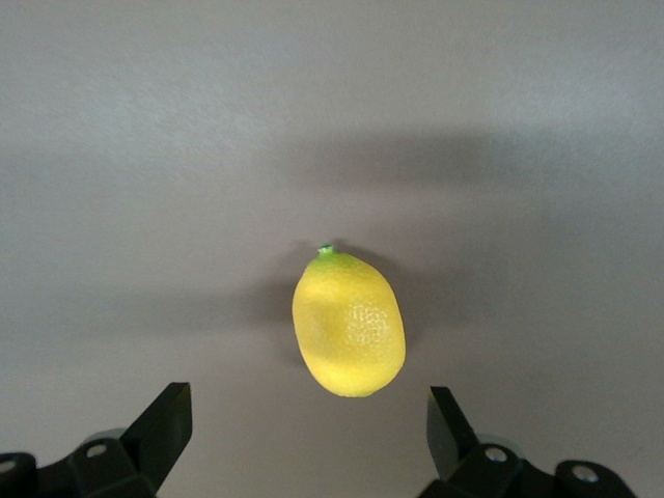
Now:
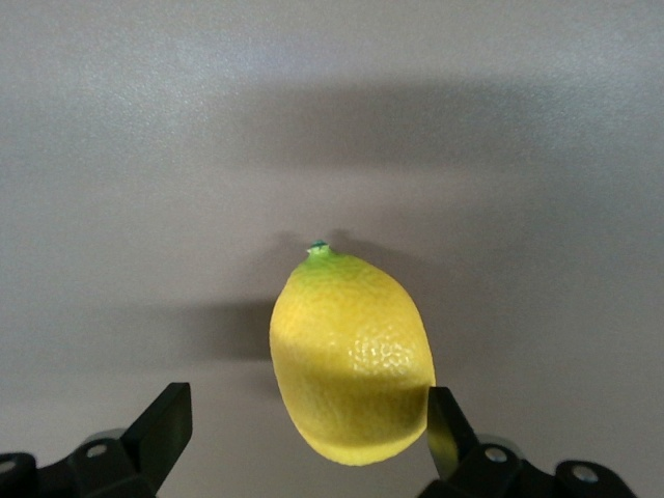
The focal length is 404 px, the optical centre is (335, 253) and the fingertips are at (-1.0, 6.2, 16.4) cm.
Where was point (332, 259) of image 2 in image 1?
[334, 255]
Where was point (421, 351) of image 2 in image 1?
[393, 314]
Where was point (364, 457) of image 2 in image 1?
[357, 388]
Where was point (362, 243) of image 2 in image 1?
[356, 247]
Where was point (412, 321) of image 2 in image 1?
[387, 294]
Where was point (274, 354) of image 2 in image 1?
[295, 318]
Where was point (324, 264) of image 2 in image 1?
[329, 258]
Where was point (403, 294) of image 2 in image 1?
[381, 278]
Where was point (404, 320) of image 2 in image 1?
[381, 293]
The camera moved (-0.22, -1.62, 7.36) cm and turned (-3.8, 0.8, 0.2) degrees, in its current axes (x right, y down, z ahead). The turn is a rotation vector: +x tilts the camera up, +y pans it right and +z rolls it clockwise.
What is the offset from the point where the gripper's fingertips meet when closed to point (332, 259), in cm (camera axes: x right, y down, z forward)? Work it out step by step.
Same point in image 1: (334, 255)
Lens distortion: small
With the camera's turn undone = (334, 255) rotated by (3.8, -0.8, -0.2) degrees = (328, 228)
Disparity in y = 228 − 259 = -31 px
Pixels from centre = 228 − 253 = -25 px
Depth = (focal length × move down − pixels from centre × move ahead) / disparity = (404 × (-1.62) − (-25) × 7.36) / (-31) = (-654.48 − (-184)) / (-31) = -470.48 / (-31) = 15.2 cm
Right of the camera = (x − centre x) × depth / focal length = (332 − 335) × 15.2 / 404 = -0.1 cm
Down from the camera = (y − centre y) × depth / focal length = (259 − 253) × 15.2 / 404 = 0.2 cm
Offset = (right, down, depth) − fingertips = (-0.1, 0.2, 15.2) − (-1.0, 6.2, 16.4) = (0.9, -6.0, -1.2) cm
Is that point where the fingertips would close? no
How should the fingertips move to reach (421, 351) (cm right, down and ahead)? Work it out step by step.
Same point in image 1: (393, 314)
Lens distortion: small
With the camera's turn undone = (393, 314) rotated by (3.8, -0.8, -0.2) degrees = (387, 287)
Disparity in y = 287 − 351 = -64 px
Pixels from centre = 287 − 253 = 34 px
Depth = (focal length × move down − pixels from centre × move ahead) / disparity = (404 × (-1.62) − 34 × 7.36) / (-64) = (-654.48 − 250.24) / (-64) = -904.72 / (-64) = 14.1 cm
Right of the camera = (x − centre x) × depth / focal length = (421 − 335) × 14.1 / 404 = 3.0 cm
Down from the camera = (y − centre y) × depth / focal length = (351 − 253) × 14.1 / 404 = 3.4 cm
Offset = (right, down, depth) − fingertips = (3.0, 3.4, 14.1) − (-1.0, 6.2, 16.4) = (4.0, -2.8, -2.3) cm
Is that point where the fingertips would close? no
